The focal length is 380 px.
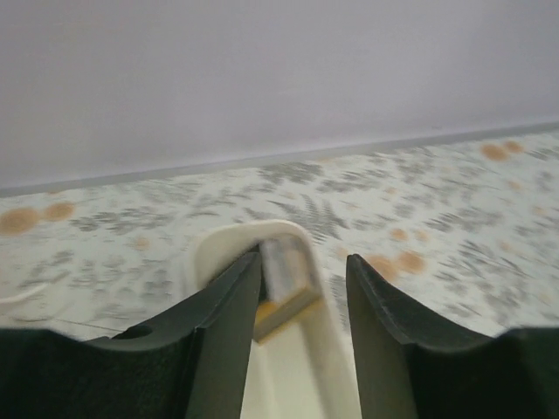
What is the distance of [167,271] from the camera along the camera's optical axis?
38.2 cm

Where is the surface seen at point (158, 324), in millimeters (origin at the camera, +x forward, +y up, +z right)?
(81, -24, -25)

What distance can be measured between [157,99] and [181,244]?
0.160m

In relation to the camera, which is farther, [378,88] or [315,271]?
[378,88]

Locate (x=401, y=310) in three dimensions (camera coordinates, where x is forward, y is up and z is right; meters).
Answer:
(0.086, -0.024, 0.029)

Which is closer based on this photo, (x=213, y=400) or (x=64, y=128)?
(x=213, y=400)

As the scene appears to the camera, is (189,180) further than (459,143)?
No

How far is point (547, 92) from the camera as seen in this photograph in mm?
547

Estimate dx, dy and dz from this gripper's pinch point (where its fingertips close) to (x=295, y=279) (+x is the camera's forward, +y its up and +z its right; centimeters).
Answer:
(14.9, -3.5, 0.3)

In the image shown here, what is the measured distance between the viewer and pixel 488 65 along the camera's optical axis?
18.94 inches

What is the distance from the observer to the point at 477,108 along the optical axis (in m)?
0.541

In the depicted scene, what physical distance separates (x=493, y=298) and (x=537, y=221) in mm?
148

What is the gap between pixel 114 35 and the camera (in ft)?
1.156

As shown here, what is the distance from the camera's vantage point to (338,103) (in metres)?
0.479

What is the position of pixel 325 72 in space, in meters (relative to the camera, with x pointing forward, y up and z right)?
(0.437, 0.160, 0.054)

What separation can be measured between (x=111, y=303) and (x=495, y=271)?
0.395 metres

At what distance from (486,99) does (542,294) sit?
29.8 centimetres

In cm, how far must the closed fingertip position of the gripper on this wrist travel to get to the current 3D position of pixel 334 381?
21.3

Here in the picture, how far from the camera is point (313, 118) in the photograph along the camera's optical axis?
1.608ft

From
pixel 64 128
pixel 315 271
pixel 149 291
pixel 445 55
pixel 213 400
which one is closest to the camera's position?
pixel 213 400

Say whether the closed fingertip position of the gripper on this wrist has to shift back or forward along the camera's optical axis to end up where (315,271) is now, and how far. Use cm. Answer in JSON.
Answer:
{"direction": "forward", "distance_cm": 15.5}

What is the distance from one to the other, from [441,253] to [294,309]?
0.203 metres

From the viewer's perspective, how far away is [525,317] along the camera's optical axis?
35.7cm

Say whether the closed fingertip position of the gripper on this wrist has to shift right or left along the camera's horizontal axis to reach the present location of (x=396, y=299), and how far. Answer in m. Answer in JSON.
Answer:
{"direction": "right", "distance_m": 0.020}

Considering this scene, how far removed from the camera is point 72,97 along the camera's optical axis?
39.3 cm

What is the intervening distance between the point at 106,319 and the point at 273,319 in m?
0.160

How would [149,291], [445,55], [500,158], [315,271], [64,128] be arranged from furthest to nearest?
[500,158], [445,55], [64,128], [149,291], [315,271]
